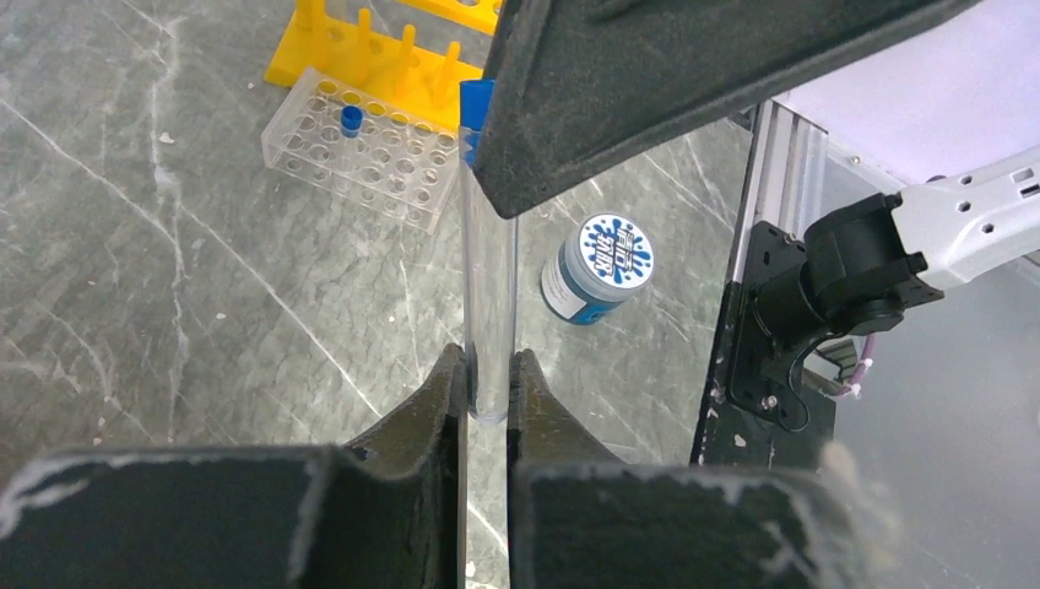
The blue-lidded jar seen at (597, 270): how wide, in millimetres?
~59 mm
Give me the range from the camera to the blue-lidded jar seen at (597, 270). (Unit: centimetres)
~36.2 cm
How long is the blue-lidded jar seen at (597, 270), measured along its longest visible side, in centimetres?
~9.0 cm
